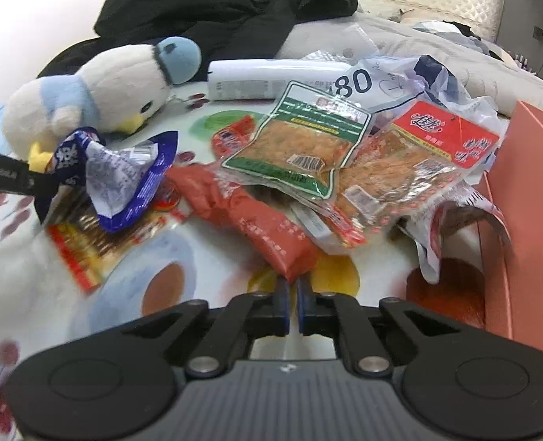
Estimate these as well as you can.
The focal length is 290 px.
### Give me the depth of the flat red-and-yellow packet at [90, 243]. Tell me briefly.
Depth: 20.5 centimetres.

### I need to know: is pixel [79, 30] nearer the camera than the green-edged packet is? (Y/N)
N

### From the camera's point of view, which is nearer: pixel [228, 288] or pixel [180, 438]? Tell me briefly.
Pixel [180, 438] is nearer.

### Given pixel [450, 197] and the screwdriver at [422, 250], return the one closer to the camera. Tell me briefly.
I'd need a view that shows the screwdriver, and this one doesn't.

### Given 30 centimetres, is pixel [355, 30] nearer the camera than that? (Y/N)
N

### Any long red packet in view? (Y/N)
Y

